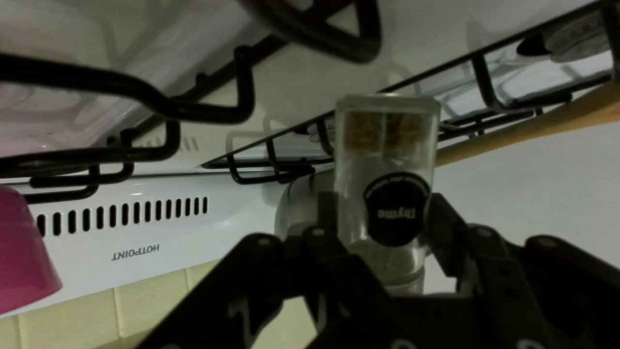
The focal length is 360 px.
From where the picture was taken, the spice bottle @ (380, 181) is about 0.142 meters away.
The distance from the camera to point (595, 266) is 0.105 meters.
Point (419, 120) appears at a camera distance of 0.137 meters.
